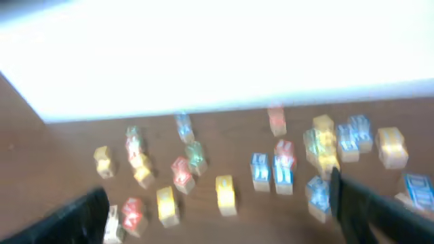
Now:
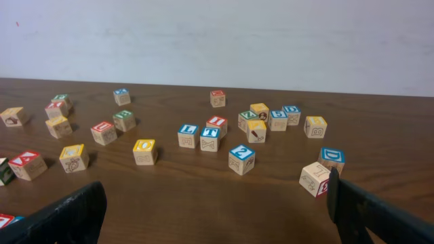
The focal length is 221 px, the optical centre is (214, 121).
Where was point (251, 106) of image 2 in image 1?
[317, 135]
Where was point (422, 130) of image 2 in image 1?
out of view
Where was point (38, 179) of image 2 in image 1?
[144, 236]
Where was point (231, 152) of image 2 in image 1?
[311, 202]
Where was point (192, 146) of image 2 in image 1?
[268, 190]
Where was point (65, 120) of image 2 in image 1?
[148, 172]
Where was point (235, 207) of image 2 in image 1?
out of view
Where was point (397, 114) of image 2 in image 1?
out of view
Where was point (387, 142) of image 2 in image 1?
out of view
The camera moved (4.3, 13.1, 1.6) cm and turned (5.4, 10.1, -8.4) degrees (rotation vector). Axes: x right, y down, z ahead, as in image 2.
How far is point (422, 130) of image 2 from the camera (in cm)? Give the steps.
Match in image 1: out of view, so can't triangulate
Depth by eye: about 42.6 cm
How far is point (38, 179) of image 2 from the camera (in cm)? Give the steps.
Match in image 1: (144, 236)
Lens distortion: small
Corrected for the turn = (144, 236) rotated by (-5.4, -10.1, 8.4) degrees = (72, 259)
Disparity in y = 259 - 179 = 80 px
Pixels from centre = 259 - 121 = 138 px
Depth = (focal length * move down - pixels from centre * move ahead) / disparity = (221 * 13.1 - 138 * 1.6) / 80 = (2895.1 - 220.8) / 80 = 2674.3 / 80 = 33.4 cm
